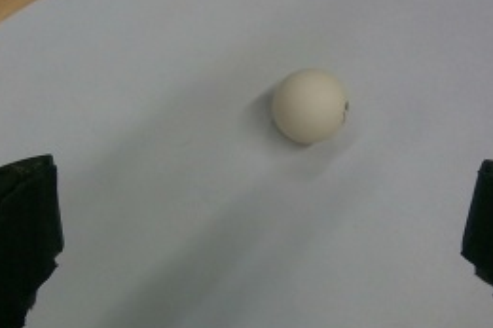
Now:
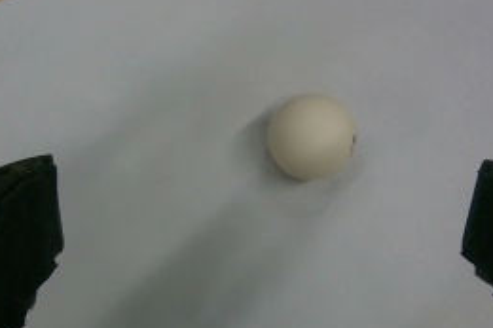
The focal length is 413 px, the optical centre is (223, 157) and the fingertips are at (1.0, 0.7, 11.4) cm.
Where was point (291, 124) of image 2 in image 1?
[290, 95]
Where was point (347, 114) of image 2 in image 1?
[341, 85]
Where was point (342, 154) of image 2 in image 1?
[335, 120]
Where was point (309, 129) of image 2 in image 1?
[306, 99]
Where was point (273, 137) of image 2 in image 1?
[276, 107]
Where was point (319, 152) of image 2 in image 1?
[315, 117]
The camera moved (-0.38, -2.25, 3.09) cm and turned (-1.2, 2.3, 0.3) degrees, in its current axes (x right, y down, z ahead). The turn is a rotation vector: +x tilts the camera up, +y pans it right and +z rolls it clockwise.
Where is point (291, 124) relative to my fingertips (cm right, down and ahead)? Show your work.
In image 1: (290, 95)
Lens distortion: small
Without the rotation = (290, 95) rotated by (1.2, -2.3, -0.3) degrees = (273, 86)
Shift in y = 86 - 124 = -38 px
Pixels from centre = 86 - 157 = -71 px
Depth = (focal length * move down - pixels from centre * move ahead) / shift = (413 * (-2.25) - (-71) * 3.09) / (-38) = (-929.25 - (-219.39)) / (-38) = -709.86 / (-38) = 18.7 cm
Right of the camera = (x - centre x) * depth / focal length = (291 - 223) * 18.7 / 413 = 3.1 cm
Down from the camera = (y - centre y) * depth / focal length = (124 - 157) * 18.7 / 413 = -1.5 cm
Offset = (right, down, depth) - fingertips = (3.1, -1.5, 18.7) - (1.0, 0.7, 11.4) = (2.1, -2.2, 7.3) cm
Is that point where the fingertips would close? no
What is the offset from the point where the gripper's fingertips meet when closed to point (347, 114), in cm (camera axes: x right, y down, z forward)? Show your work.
In image 1: (341, 85)
Lens distortion: small
Without the rotation = (341, 85) rotated by (1.2, -2.3, -0.3) degrees = (323, 76)
Shift in y = 76 - 114 = -38 px
Pixels from centre = 76 - 157 = -81 px
Depth = (focal length * move down - pixels from centre * move ahead) / shift = (413 * (-2.25) - (-81) * 3.09) / (-38) = (-929.25 - (-250.29)) / (-38) = -678.96 / (-38) = 17.9 cm
Right of the camera = (x - centre x) * depth / focal length = (347 - 223) * 17.9 / 413 = 5.4 cm
Down from the camera = (y - centre y) * depth / focal length = (114 - 157) * 17.9 / 413 = -1.9 cm
Offset = (right, down, depth) - fingertips = (5.4, -1.9, 17.9) - (1.0, 0.7, 11.4) = (4.4, -2.6, 6.5) cm
Is that point where the fingertips would close? no
